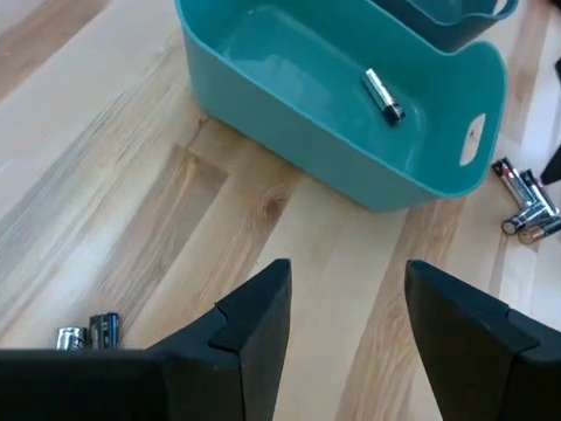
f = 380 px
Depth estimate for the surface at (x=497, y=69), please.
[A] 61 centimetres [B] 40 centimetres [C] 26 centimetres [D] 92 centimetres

C

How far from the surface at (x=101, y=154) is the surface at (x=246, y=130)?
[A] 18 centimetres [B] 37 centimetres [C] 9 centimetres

C

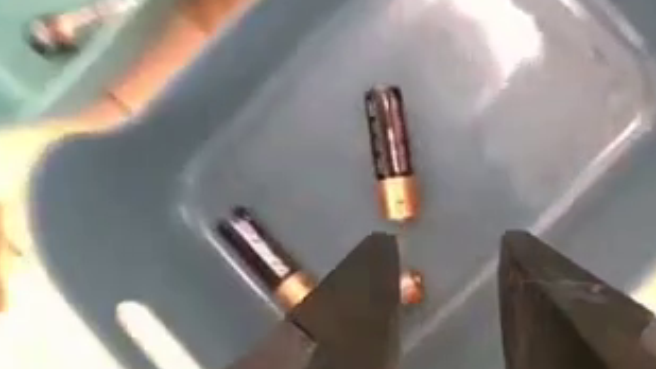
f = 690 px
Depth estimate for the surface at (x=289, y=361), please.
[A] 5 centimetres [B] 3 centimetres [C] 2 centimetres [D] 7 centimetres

D

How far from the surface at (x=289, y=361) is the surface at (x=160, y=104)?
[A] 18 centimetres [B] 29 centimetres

A

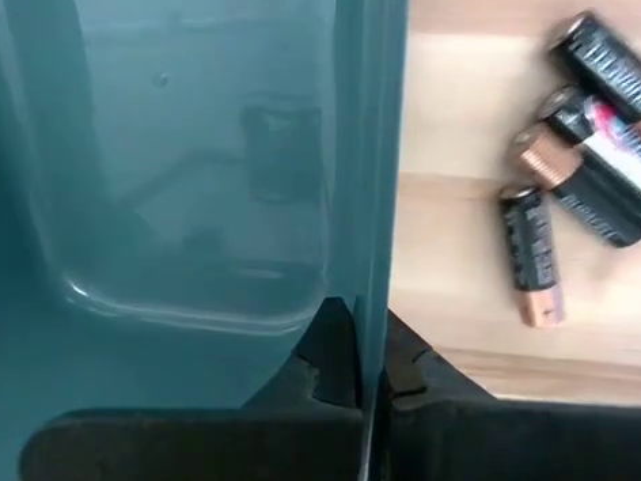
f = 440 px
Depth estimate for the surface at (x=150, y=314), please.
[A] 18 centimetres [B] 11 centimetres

A

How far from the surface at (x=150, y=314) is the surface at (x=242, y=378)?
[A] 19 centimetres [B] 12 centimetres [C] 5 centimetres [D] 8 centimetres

C

